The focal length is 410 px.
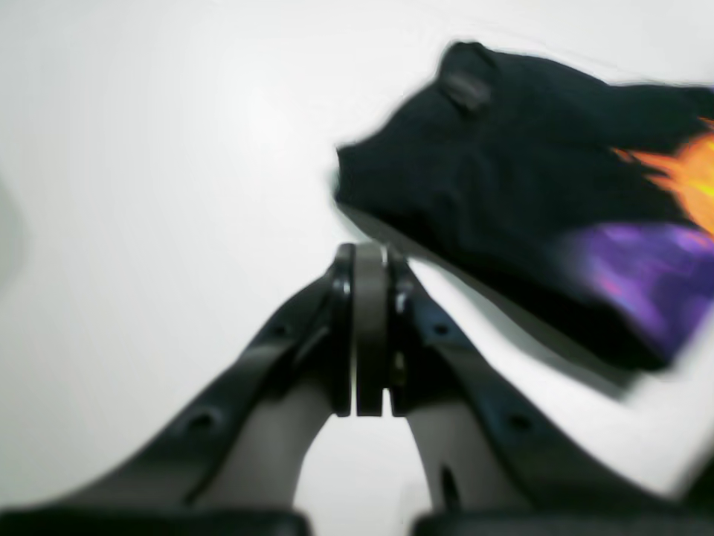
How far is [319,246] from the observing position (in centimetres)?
25.5

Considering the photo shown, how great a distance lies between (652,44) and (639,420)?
0.279 m

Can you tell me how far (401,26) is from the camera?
1.180 ft

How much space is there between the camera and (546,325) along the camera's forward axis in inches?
8.94

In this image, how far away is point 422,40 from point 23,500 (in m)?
0.416

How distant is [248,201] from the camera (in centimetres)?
28.9

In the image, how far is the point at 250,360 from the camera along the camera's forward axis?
7.6cm

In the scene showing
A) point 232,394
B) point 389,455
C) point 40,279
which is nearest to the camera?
point 232,394

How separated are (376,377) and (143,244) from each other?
254mm

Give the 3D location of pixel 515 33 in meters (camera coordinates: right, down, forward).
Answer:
(0.128, -0.190, 0.326)

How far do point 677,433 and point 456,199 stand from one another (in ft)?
0.553

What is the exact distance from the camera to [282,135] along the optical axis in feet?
1.048

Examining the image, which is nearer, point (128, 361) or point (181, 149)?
point (128, 361)

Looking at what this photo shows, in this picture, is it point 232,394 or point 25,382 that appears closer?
point 232,394

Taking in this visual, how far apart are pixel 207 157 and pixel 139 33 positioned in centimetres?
25.7

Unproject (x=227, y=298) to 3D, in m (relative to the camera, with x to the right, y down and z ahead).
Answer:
(-0.079, 0.019, 0.249)

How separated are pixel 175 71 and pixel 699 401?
48.2cm

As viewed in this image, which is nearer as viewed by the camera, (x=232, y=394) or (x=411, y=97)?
(x=232, y=394)

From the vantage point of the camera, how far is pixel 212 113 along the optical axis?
1.153 feet

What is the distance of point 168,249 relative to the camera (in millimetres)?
282

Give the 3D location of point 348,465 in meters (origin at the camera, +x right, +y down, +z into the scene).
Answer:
(-0.004, 0.099, 0.202)

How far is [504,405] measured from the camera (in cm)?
6.4

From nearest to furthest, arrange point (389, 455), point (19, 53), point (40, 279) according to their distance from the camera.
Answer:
point (389, 455), point (40, 279), point (19, 53)
